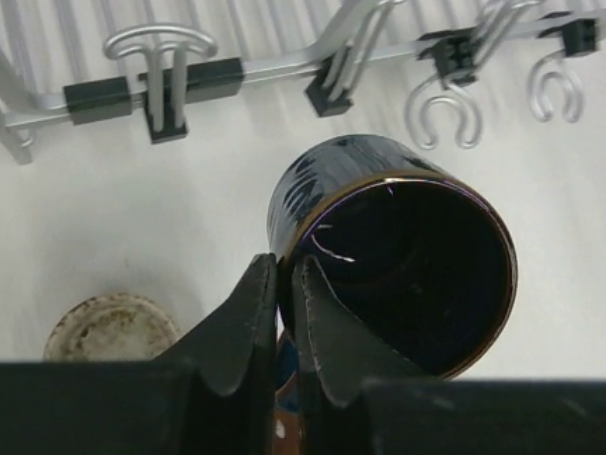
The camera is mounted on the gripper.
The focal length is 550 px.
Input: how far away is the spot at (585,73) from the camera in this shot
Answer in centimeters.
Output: Approximately 43.1 cm.
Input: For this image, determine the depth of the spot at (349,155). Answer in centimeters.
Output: The camera is 15.2 cm from the spot at (349,155).
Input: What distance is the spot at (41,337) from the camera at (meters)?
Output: About 0.309 m.
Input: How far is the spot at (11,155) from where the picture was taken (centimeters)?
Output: About 31.3 cm from the camera.
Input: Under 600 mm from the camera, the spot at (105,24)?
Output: yep
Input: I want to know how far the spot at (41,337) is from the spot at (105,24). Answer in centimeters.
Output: Roughly 19.4 cm.
